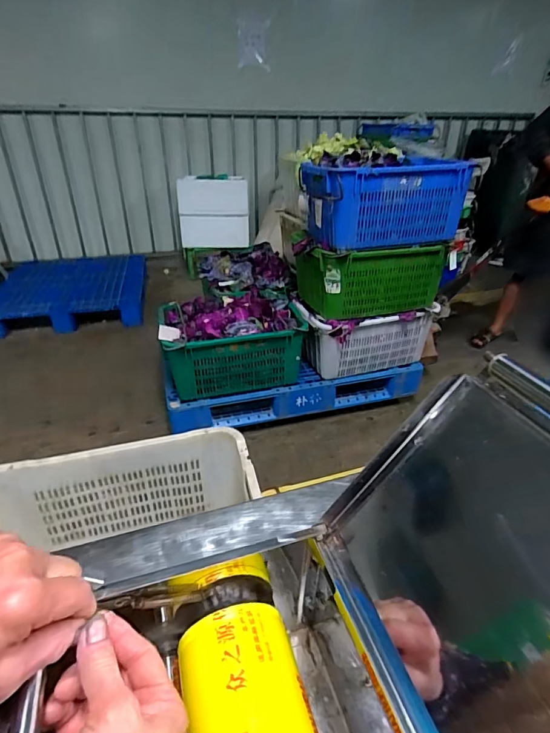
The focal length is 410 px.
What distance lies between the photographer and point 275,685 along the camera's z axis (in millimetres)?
290

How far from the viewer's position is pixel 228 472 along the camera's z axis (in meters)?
1.016

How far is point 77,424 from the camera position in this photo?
1854mm

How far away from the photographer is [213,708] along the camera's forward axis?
281 mm

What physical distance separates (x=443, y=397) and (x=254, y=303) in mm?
1578

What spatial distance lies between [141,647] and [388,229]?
1585mm

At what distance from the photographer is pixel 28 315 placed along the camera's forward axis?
2.536 metres

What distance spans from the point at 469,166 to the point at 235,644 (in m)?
1.694

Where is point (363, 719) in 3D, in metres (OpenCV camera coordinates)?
(0.075, 0.298, 0.349)

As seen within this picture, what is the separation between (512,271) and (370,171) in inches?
58.35

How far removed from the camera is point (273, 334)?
64.04 inches

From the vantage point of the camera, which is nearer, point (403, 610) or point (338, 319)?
point (403, 610)

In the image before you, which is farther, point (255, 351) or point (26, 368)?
point (26, 368)

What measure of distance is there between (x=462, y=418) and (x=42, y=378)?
92.99 inches

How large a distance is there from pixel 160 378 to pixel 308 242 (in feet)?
3.391

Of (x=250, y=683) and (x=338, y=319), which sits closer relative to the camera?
(x=250, y=683)

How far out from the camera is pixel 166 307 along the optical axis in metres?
1.788

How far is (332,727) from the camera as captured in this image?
344mm

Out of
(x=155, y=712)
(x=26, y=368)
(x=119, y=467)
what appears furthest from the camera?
(x=26, y=368)

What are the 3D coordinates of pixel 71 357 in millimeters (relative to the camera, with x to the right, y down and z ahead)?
(-1159, -50, 2347)

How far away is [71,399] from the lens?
82.74 inches

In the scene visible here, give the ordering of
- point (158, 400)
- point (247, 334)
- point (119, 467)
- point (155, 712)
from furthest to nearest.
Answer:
1. point (158, 400)
2. point (247, 334)
3. point (119, 467)
4. point (155, 712)

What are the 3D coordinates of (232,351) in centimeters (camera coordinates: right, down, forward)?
(-16.5, -5.8, 161.8)
